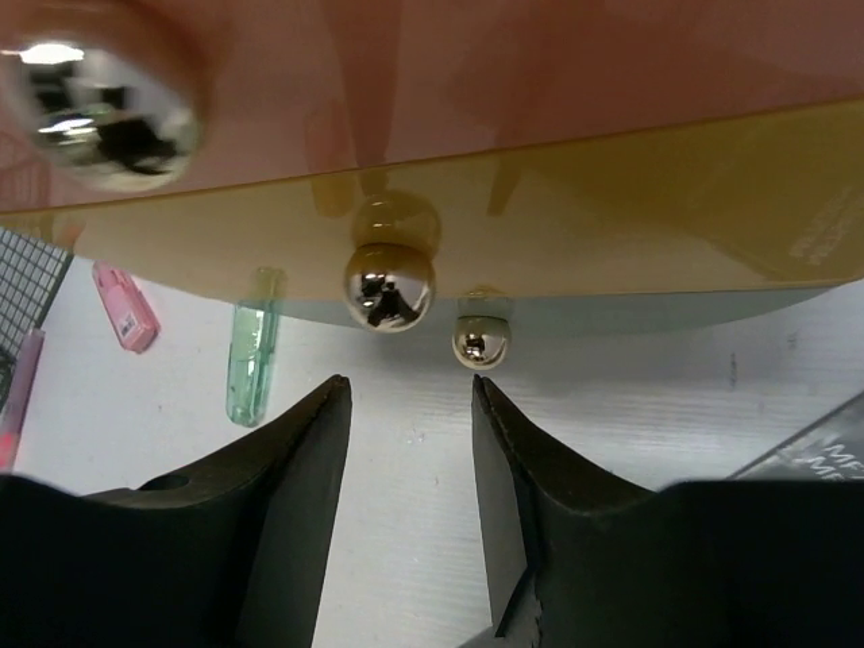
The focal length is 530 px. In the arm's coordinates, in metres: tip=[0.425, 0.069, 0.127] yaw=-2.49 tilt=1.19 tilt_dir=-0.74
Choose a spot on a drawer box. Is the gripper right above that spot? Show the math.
Drawer box: at (606, 189)
Where the gripper would land: (514, 424)
Offset right in the image ≈ 0.060 m
Offset up in the image ≈ 0.026 m
Image right, in the arm's axes = (cos(yaw), sin(yaw)) = (cos(-2.49), sin(-2.49)) = (-0.795, -0.606)
Image up, in the arm's axes = (-sin(yaw), cos(yaw)) = (0.606, -0.795)
Move = offset right × image right + offset up × image up = 0.060 × (-0.795, -0.606) + 0.026 × (0.606, -0.795) = (-0.032, -0.057) m
Target = tip + move = (0.425, 0.069) + (-0.032, -0.057) = (0.393, 0.012) m
Length of the move = √((-0.032)² + (-0.057)²) = 0.065 m
Lined up (within 0.02 m)? 0.065 ≥ 0.02, so no
